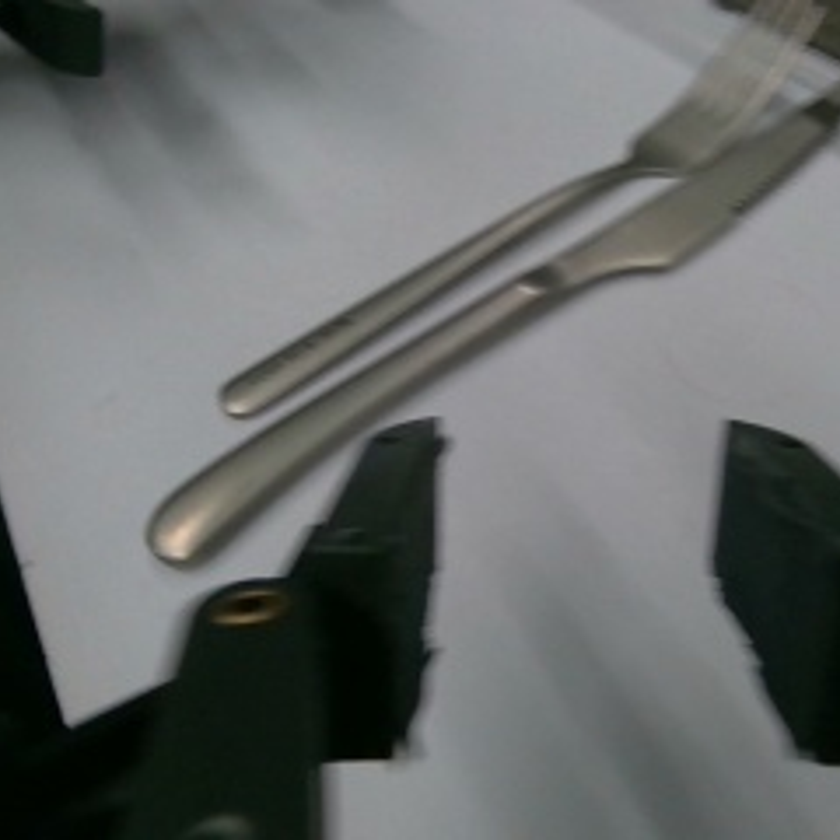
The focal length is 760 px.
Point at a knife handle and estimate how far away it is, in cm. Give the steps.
Location: (222, 498)
Edge pixels: (153, 549), (543, 269)
Span in pixels = sqrt((543 - 153)^2 + (549 - 269)^2) = 480 px
Actual span ≈ 11.4 cm
Distance = focal length * actual span / span in pixels = 760 * 11.4 / 480 = 18.1 cm
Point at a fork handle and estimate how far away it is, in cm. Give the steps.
Location: (288, 369)
Edge pixels: (224, 408), (627, 161)
Span in pixels = sqrt((627 - 224)^2 + (408 - 161)^2) = 473 px
Actual span ≈ 12.9 cm
Distance = focal length * actual span / span in pixels = 760 * 12.9 / 473 = 20.7 cm
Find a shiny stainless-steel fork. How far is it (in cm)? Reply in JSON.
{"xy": [708, 117], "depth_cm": 22.2}
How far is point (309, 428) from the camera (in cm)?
17.9
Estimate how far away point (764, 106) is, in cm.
22.3
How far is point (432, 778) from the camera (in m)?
0.133
